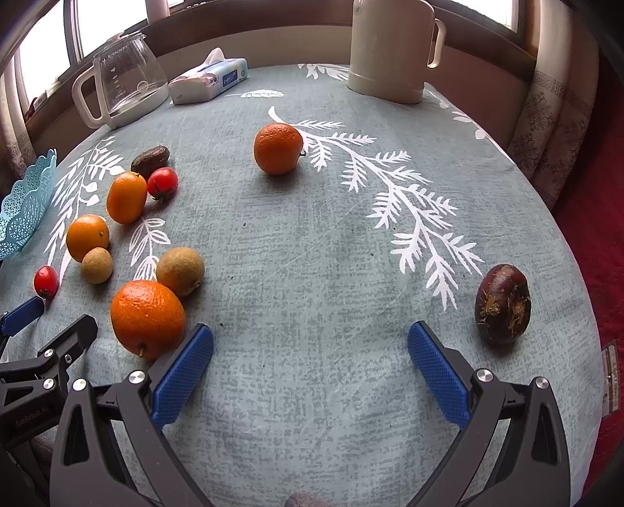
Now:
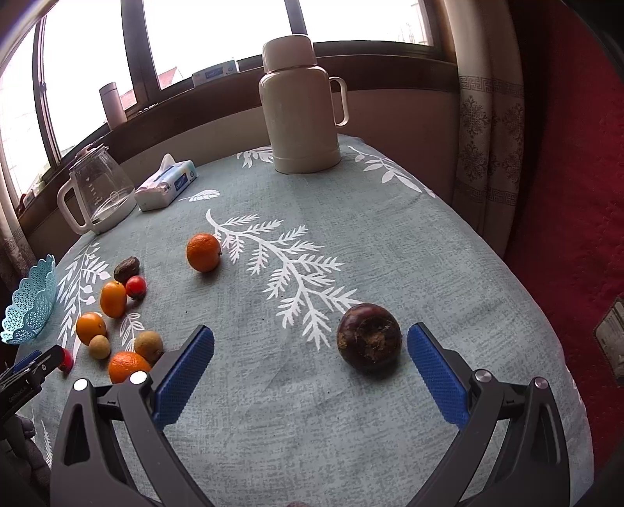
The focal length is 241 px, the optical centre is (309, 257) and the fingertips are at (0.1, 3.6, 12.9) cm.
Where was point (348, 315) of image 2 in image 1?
[495, 274]
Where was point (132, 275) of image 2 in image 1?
[159, 166]
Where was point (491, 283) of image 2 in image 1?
[576, 280]
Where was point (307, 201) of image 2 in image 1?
[401, 127]
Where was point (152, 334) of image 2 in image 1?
[190, 253]
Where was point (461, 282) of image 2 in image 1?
[557, 269]
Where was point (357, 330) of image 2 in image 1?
[510, 296]
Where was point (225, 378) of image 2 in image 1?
[317, 339]
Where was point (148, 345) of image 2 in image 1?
[183, 272]
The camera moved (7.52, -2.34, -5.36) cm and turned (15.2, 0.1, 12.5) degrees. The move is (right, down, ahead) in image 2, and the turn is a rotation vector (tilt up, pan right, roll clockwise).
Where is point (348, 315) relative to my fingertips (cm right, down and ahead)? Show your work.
Same point in image 1: (495, 274)
Lens distortion: too large to triangulate
Estimated depth ~ 14.3 cm
Right of the camera ~ 2.3 cm
Down from the camera ~ 3.6 cm
From the fingertips = (right, down, depth) - fingertips = (2.3, 3.6, 14.3) - (0.1, 3.6, 12.9) = (2.2, 0.0, 1.4) cm
Between the fingers? maybe
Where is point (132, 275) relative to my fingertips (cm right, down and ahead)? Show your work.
Same point in image 1: (159, 166)
Lens distortion: too large to triangulate
Estimated depth ~ 24.8 cm
Right of the camera ~ -22.9 cm
Down from the camera ~ 2.3 cm
From the fingertips = (right, down, depth) - fingertips = (-22.9, 2.3, 24.8) - (0.1, 3.6, 12.9) = (-23.0, -1.3, 11.9) cm
Between the fingers? no
